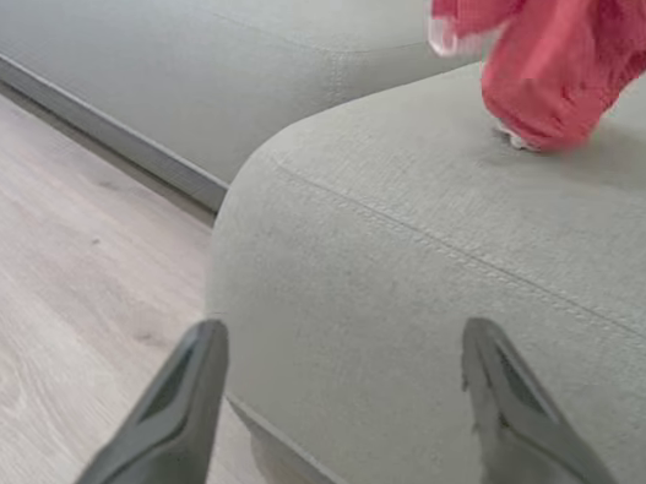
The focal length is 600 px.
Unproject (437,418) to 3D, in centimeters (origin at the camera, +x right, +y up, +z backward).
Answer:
(7.3, -11.4, -38.0)

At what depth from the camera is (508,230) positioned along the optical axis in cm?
37.1

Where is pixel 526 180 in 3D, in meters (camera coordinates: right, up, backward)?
(0.140, 0.043, -0.407)

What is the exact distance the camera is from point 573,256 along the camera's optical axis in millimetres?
350

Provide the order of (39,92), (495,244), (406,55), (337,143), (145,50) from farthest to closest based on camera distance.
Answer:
(39,92)
(145,50)
(406,55)
(337,143)
(495,244)

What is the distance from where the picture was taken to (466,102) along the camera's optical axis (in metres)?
0.520

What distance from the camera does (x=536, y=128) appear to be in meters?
0.390

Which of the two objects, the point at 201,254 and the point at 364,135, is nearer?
the point at 364,135

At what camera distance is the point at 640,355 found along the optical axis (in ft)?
1.004

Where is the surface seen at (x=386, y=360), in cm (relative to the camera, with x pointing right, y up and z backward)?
(4.2, -7.9, -39.7)

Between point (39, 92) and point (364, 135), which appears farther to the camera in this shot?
point (39, 92)

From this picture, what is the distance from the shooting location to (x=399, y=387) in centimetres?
39.4

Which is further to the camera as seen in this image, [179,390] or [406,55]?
[406,55]

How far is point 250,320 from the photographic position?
19.14 inches

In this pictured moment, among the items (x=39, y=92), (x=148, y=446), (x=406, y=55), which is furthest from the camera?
(x=39, y=92)

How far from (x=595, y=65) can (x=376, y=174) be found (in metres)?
0.159

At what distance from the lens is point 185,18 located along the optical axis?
0.882 metres

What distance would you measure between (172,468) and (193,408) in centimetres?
1.0

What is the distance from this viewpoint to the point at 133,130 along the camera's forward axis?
1037mm

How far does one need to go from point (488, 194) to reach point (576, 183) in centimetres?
6.6

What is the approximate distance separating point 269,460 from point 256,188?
1.023ft

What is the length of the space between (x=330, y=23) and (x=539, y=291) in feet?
1.816

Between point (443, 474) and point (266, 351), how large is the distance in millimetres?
169
